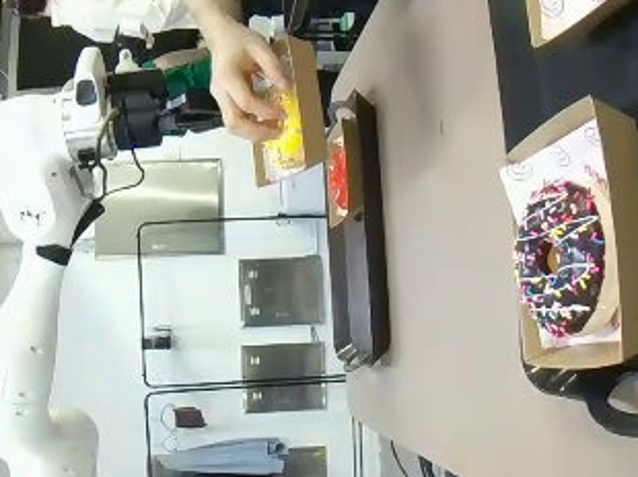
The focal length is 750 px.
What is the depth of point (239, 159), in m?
4.45
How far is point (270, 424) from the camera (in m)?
4.46
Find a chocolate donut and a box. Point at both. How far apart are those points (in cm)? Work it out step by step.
Chocolate donut: pixel (560, 229), depth ~ 40.4 cm
Box: pixel (560, 11), depth ~ 38.5 cm
Offset in the image plane ~ 12.8 cm
Depth offset = 40.4 - 38.5 = 1.9 cm
Straight-line distance = sqrt(offset in the image plane**2 + depth offset**2) = sqrt(12.8**2 + 1.9**2) = 12.9 cm
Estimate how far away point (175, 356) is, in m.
4.37
